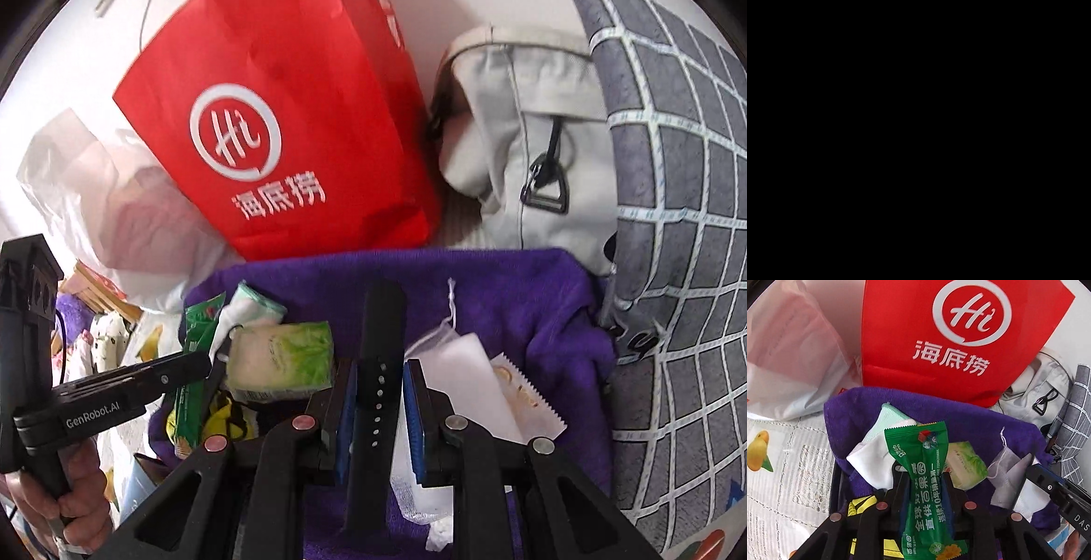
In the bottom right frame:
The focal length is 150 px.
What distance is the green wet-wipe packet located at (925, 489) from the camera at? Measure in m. About 0.106 m.
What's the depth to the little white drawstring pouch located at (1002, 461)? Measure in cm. I'd say 20.0 cm.
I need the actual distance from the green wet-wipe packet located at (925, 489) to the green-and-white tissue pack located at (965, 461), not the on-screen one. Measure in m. Somewhere around 0.070 m.
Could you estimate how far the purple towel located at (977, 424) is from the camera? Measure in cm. Somewhere near 22.5 cm.
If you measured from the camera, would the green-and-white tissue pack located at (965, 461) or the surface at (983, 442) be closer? Pretty sure it's the green-and-white tissue pack located at (965, 461).
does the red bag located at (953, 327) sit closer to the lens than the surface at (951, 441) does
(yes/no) Yes.
